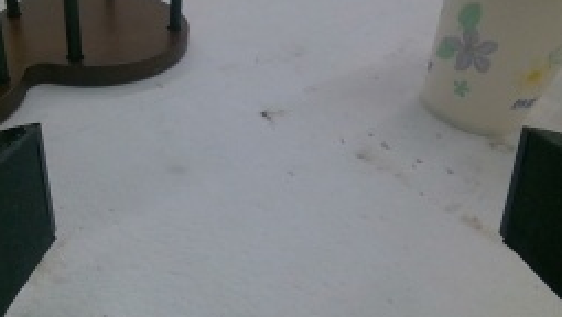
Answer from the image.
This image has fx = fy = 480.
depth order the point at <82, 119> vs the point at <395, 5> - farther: point at <395, 5>
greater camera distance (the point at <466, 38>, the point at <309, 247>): point at <466, 38>
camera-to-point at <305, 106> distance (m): 0.25
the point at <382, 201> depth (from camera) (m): 0.20
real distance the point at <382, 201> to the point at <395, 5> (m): 0.25
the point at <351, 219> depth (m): 0.19
